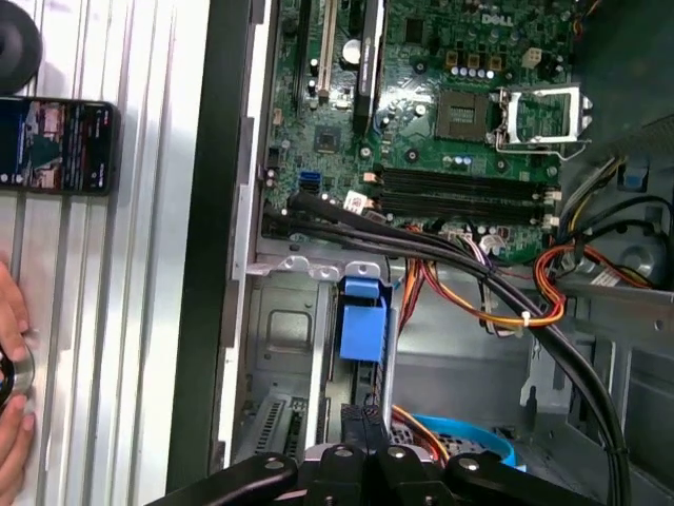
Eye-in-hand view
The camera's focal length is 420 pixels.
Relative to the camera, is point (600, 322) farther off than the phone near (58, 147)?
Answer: no
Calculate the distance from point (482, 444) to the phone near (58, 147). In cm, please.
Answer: ~39.1 cm
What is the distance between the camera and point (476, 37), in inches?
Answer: ~13.6 in
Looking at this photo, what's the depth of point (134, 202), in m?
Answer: ~0.360 m
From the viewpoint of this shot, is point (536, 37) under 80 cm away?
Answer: yes
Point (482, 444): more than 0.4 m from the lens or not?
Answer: no
